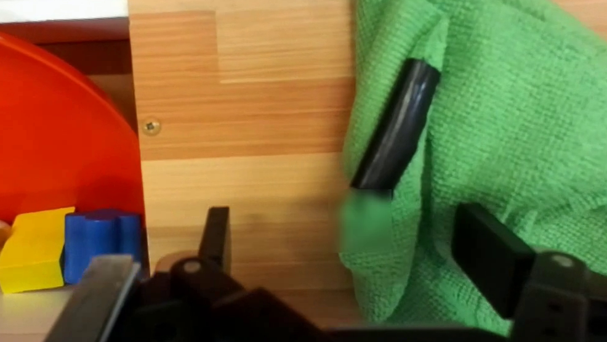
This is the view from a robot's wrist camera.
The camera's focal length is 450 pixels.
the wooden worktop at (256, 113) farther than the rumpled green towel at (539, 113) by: 1.1 inches.
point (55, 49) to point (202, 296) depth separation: 6.7 inches.
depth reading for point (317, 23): 7.5 inches.
